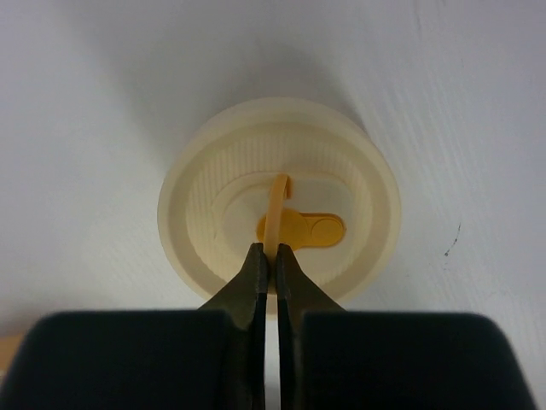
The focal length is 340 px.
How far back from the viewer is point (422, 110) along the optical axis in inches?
7.03

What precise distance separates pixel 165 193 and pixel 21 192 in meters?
0.12

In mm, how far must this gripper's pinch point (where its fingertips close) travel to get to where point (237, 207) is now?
26

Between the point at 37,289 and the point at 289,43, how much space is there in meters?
0.23

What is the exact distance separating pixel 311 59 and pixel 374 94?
1.48 inches

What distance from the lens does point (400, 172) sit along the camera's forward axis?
0.19 meters

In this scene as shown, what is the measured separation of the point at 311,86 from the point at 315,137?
0.04m

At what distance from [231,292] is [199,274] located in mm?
80

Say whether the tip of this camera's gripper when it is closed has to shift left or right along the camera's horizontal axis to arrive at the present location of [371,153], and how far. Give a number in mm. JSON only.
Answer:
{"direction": "right", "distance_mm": 44}

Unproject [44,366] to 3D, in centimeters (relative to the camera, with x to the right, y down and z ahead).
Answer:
(-2.2, 1.5, 3.1)

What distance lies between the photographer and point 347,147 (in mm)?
147

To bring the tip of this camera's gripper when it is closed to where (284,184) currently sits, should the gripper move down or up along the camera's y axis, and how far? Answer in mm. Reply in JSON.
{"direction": "up", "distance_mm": 30}

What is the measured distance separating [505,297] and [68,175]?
295 mm

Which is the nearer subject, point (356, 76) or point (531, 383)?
point (356, 76)

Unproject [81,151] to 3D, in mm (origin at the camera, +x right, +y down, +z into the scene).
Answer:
(-113, -33, 192)

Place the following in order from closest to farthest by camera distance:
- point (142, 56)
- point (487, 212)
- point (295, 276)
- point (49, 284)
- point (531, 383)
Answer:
point (295, 276) → point (142, 56) → point (487, 212) → point (49, 284) → point (531, 383)

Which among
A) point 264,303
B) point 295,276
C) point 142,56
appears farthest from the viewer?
point 142,56

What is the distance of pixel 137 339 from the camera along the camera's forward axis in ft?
0.11

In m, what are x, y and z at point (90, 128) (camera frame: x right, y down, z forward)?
(-0.105, -0.045, 0.187)

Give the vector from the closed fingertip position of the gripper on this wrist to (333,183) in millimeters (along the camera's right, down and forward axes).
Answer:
(28, -31, 5)

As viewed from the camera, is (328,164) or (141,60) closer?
(328,164)

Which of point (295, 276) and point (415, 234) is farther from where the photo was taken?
point (415, 234)

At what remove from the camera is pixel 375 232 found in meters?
0.16

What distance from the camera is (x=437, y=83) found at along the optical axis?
0.567 feet

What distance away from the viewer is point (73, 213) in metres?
0.21

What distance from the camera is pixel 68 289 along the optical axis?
23.3cm

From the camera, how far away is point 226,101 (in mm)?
179
